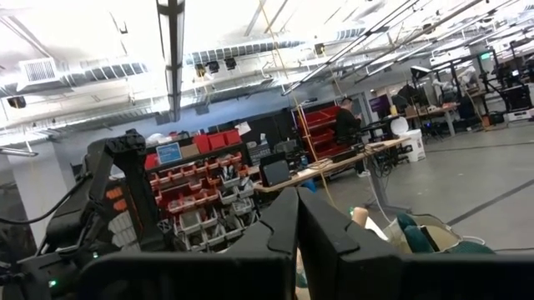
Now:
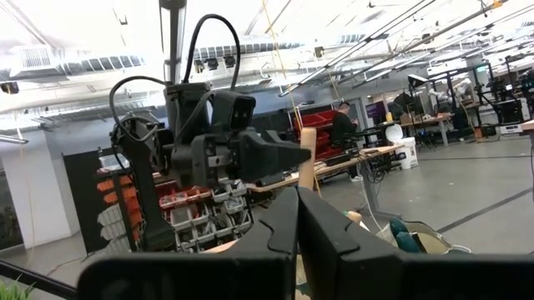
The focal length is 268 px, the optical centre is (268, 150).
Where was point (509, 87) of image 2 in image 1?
[515, 72]
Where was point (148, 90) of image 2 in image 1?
[151, 96]
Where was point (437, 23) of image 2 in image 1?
[438, 13]
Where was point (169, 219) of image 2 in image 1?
[179, 223]
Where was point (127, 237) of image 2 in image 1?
[138, 243]
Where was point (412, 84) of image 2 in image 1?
[415, 76]
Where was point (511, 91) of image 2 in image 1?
[518, 76]
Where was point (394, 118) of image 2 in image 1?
[398, 111]
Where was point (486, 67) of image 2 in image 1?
[491, 54]
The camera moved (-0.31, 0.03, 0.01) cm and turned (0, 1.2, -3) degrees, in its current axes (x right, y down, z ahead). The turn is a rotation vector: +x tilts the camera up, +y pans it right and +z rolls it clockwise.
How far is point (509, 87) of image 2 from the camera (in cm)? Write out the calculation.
In image 1: (515, 72)
Lens distortion: small
Corrected for the turn = (515, 72) rotated by (0, -1.2, 3) degrees = (508, 86)
Disparity in x = 508 - 509 = -1 px, too small to triangulate
Depth by eye ≈ 477.8 cm
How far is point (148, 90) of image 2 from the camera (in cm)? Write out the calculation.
In image 1: (151, 96)
Lens distortion: small
Corrected for the turn = (151, 96) rotated by (0, -1.2, 3) degrees = (147, 89)
Disparity in x = 147 - 148 = -1 px, too small to triangulate
Depth by eye ≈ 444.6 cm
